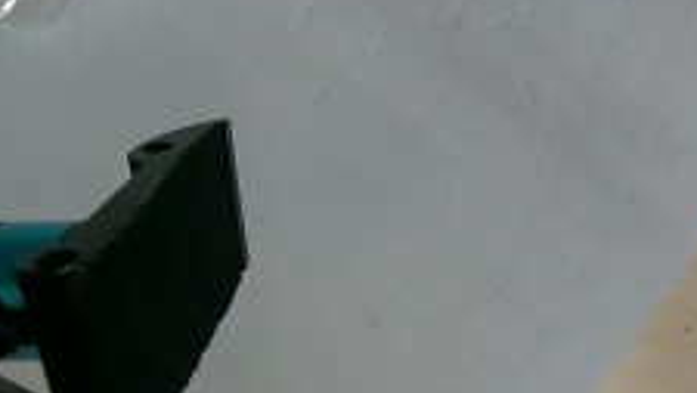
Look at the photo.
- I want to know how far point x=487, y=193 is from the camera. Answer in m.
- 0.276 m
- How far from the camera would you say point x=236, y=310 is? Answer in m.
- 0.293 m
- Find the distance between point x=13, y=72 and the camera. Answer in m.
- 0.278 m
